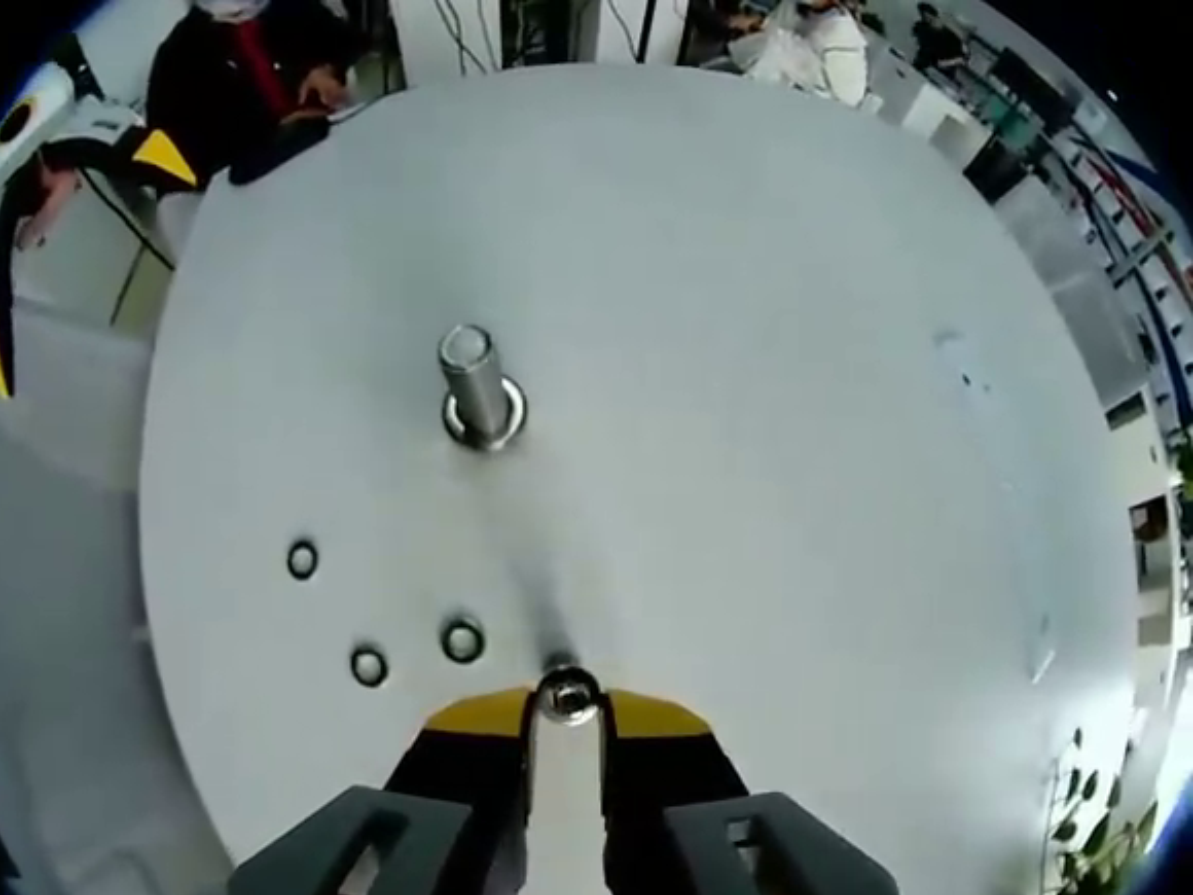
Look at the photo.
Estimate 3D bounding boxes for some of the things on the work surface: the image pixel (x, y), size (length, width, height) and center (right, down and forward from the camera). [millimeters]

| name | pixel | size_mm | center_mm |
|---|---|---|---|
| silver metal bolt | [484, 410] | [33, 24, 66] | [-44, -17, 159] |

